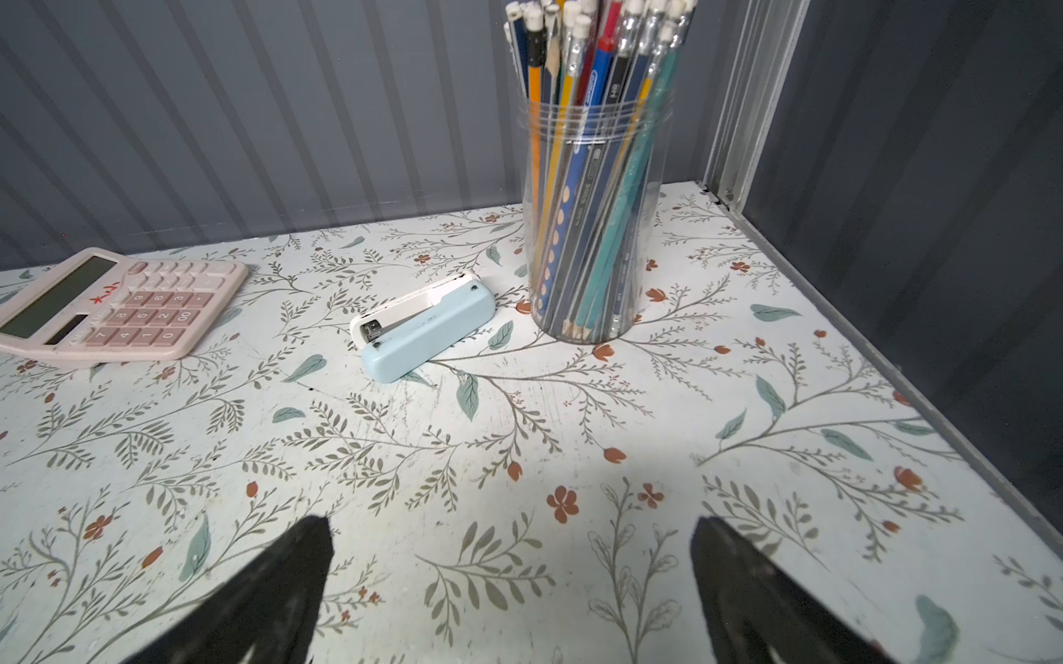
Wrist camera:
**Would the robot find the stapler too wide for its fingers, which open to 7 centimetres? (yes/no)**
No

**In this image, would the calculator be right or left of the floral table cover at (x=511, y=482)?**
left

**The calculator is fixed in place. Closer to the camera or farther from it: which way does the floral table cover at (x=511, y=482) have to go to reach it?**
farther

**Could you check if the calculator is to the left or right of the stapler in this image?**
left

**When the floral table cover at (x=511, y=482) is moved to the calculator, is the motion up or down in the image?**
up

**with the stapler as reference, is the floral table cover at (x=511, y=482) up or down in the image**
down

